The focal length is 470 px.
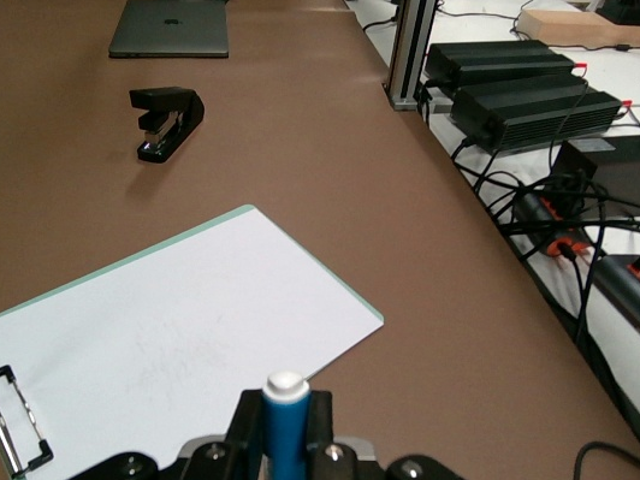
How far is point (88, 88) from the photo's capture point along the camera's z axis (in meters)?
0.744

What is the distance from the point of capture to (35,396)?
0.352 metres

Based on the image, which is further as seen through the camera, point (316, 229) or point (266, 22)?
point (266, 22)

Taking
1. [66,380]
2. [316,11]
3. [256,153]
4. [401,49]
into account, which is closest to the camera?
[66,380]

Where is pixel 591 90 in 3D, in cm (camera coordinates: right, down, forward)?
(44.7, -24.6, 76.7)

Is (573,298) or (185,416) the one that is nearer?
(185,416)

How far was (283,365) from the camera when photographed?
0.393m

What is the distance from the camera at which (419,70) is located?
768 millimetres

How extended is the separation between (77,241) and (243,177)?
0.207 metres

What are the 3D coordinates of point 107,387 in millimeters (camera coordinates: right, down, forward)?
(-168, 117, 364)

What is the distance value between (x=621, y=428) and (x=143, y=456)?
15.91 inches

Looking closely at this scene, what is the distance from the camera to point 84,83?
2.472 feet

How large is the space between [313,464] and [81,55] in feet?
3.015

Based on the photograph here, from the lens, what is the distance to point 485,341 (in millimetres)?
432

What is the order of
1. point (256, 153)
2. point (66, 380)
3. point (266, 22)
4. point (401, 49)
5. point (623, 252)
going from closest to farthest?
point (66, 380), point (623, 252), point (256, 153), point (401, 49), point (266, 22)

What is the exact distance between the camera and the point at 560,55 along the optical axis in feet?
2.867

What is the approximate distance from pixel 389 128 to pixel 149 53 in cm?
46.1

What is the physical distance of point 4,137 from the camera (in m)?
0.619

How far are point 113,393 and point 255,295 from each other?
0.490ft

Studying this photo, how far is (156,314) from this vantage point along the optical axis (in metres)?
0.421

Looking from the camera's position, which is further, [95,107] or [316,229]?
[95,107]

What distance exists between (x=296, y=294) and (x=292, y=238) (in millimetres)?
82

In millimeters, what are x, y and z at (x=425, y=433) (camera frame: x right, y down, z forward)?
(82, 152, 359)
